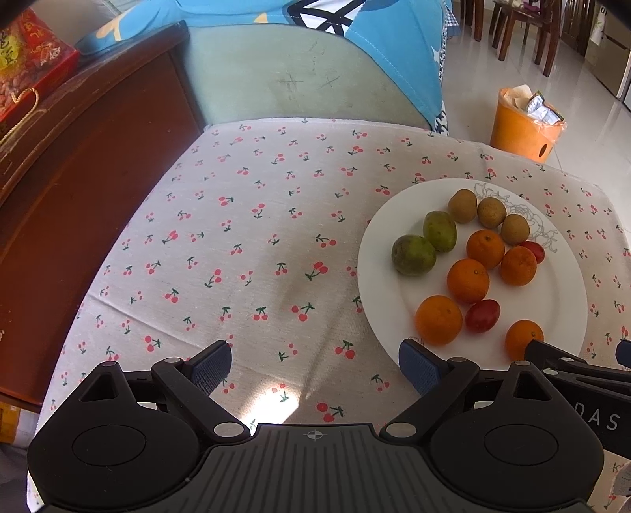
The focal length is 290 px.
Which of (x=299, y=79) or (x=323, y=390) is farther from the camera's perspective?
(x=299, y=79)

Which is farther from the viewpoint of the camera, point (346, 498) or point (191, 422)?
point (191, 422)

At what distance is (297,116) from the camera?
1.116 ft

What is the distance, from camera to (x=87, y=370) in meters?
0.201

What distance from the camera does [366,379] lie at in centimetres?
18.6

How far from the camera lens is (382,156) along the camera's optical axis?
0.295 metres

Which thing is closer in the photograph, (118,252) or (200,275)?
(200,275)

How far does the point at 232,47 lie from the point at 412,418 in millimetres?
388

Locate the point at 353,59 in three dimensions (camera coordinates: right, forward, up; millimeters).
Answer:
(39, 249, 225)

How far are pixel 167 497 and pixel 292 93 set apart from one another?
14.84 inches

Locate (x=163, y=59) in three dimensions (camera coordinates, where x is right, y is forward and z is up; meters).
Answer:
(-0.188, 0.256, 0.264)

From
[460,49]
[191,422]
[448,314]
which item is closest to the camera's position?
[191,422]

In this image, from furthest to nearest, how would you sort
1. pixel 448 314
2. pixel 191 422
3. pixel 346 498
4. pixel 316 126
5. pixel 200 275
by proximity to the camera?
1. pixel 316 126
2. pixel 200 275
3. pixel 448 314
4. pixel 191 422
5. pixel 346 498

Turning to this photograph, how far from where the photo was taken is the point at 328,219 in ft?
0.849

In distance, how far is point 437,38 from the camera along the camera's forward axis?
8.40 inches

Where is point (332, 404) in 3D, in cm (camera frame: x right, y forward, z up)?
(1.0, 18.0, -8.6)

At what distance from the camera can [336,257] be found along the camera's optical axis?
0.238 metres

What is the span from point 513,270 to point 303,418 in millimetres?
183

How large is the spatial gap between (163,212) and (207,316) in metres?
0.144

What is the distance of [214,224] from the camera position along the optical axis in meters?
0.268

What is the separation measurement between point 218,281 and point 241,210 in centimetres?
7.9

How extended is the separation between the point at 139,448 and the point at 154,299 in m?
0.212

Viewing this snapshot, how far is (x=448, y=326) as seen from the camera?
6.73 inches
